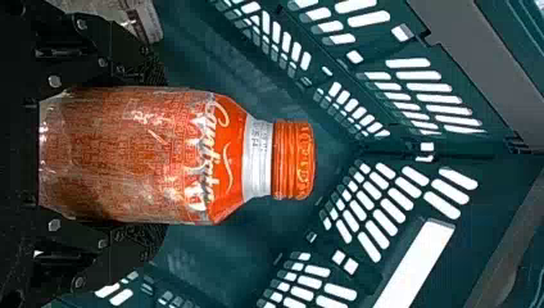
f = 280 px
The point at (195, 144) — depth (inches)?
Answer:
Around 4.7 in.
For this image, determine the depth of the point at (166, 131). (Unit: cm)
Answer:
About 12.3 cm from the camera.
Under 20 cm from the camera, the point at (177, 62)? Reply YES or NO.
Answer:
NO
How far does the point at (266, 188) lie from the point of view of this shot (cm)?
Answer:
Around 13.6 cm.
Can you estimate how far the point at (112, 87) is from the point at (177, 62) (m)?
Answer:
Looks like 0.197 m.
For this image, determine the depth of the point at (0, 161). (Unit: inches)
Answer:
Looks like 3.2 in.
